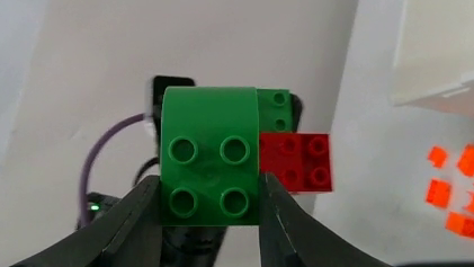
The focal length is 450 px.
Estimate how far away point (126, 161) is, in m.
0.81
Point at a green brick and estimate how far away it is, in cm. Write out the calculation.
Position in the image: (208, 139)
Endpoints: (209, 88), (209, 225)
Size in the image = 225 - 88 = 137 px
Actual size ≈ 4.4 cm
Distance from the camera = focal length × actual size / size in the image = 450 × 4.4 / 137 = 14.5 cm
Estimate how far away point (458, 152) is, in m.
0.41
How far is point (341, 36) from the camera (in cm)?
86.3
